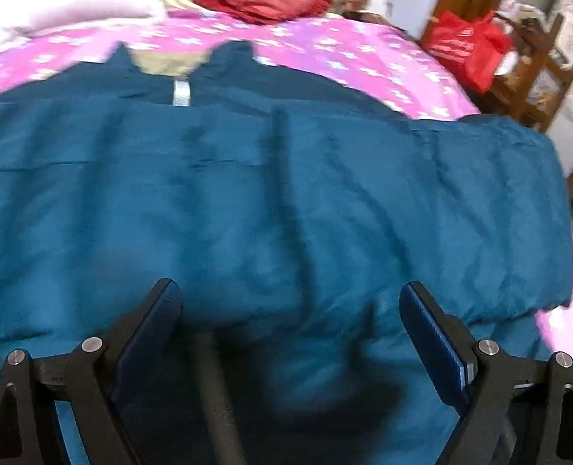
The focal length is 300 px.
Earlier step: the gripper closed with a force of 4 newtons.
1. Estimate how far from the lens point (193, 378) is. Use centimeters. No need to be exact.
13
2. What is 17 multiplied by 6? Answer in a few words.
One hundred and two
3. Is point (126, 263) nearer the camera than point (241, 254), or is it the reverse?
point (126, 263)
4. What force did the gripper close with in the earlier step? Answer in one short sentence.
The gripper closed with a force of 4 newtons.
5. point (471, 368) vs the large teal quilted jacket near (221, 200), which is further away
large teal quilted jacket near (221, 200)
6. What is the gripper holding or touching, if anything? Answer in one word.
Fabric
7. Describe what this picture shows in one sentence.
Two black gripper fingers are at a large piece of shiny, dark teal-blue fabric that looks like a padded garment, with a bright pink patterned surface and something red behind it.
